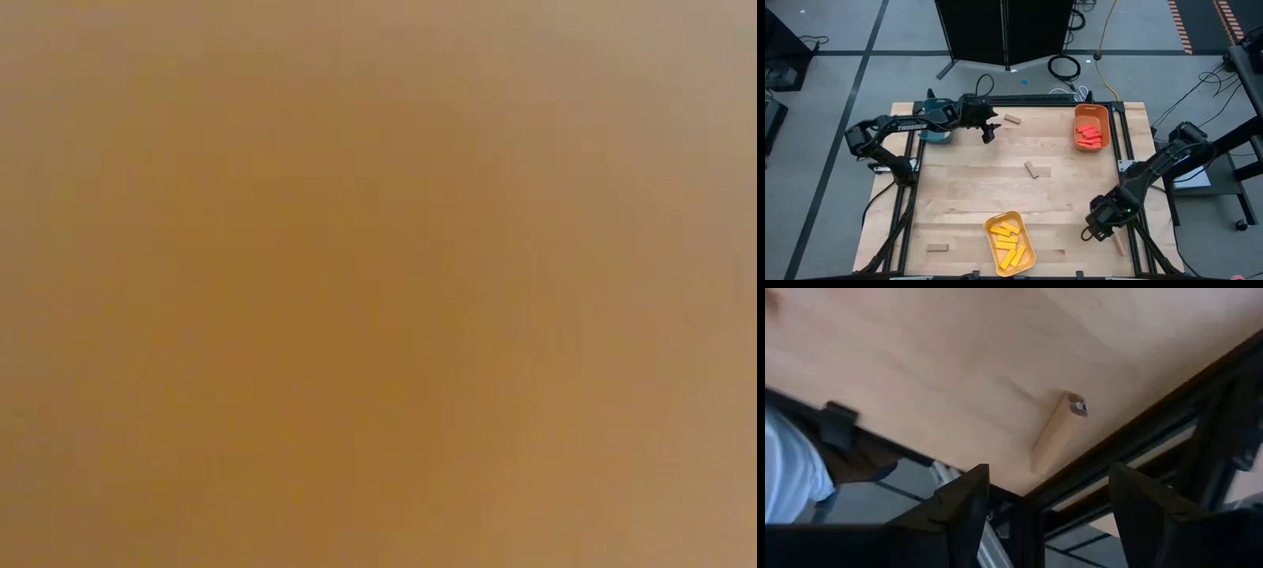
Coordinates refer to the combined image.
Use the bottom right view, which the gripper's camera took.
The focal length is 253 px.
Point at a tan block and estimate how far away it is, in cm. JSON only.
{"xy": [1057, 432], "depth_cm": 20.3}
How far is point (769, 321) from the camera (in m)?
0.167
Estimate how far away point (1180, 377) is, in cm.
17.1
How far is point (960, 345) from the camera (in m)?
0.168
